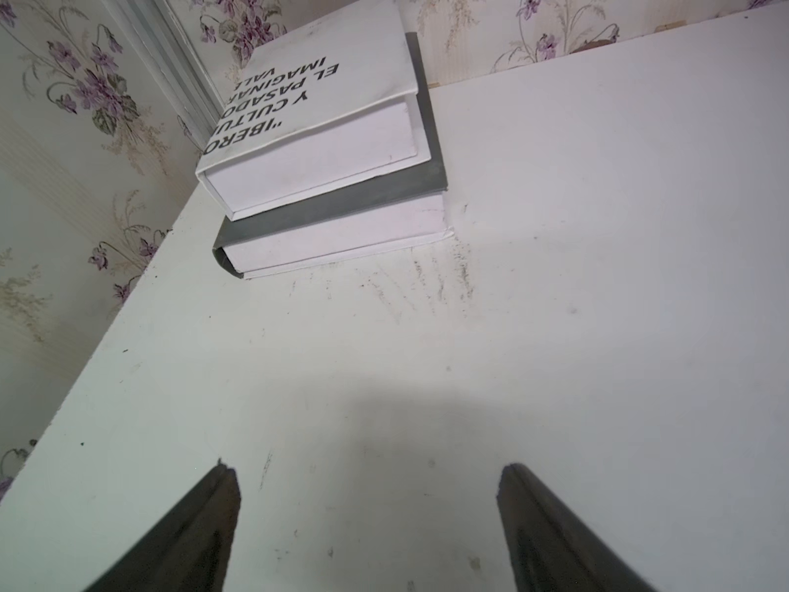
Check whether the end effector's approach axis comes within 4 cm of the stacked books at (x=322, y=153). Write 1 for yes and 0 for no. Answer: 0
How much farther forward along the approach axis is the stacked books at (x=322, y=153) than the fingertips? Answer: 17.0 cm
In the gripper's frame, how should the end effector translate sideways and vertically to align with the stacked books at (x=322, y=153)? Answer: left by 3.1 cm / up by 6.5 cm
